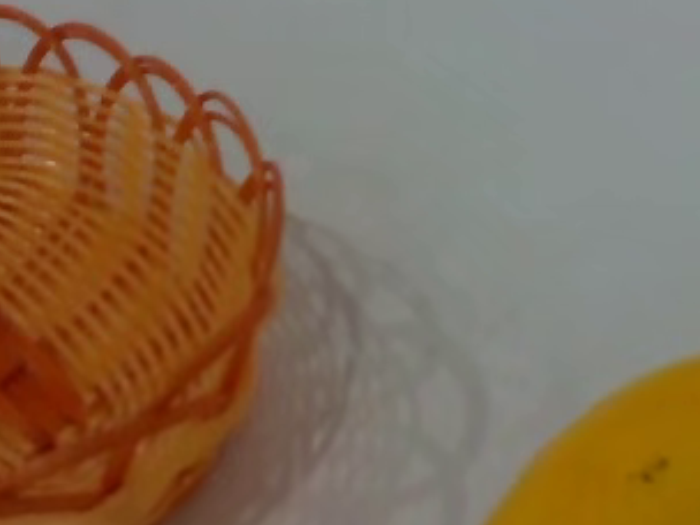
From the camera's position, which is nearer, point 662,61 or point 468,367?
point 468,367

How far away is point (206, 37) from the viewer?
410 mm

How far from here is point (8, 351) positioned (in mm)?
317

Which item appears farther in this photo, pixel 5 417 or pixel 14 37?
pixel 14 37

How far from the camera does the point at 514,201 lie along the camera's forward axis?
1.060 feet

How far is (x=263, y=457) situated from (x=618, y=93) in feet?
0.439

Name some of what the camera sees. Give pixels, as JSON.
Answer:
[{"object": "banana", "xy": [678, 523]}]

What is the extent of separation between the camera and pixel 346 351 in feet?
0.979

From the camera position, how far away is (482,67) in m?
0.369

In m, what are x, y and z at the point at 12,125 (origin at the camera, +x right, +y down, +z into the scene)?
(-0.089, -0.036, 0.362)

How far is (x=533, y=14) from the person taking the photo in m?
0.384

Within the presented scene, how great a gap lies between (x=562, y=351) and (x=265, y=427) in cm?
6.2

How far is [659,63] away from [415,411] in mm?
126

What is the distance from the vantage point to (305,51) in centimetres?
39.2

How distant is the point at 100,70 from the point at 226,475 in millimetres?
170

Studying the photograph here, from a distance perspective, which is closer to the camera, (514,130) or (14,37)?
(514,130)

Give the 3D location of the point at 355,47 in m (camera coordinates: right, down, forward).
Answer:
(0.002, -0.060, 0.387)

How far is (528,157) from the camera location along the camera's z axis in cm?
33.5
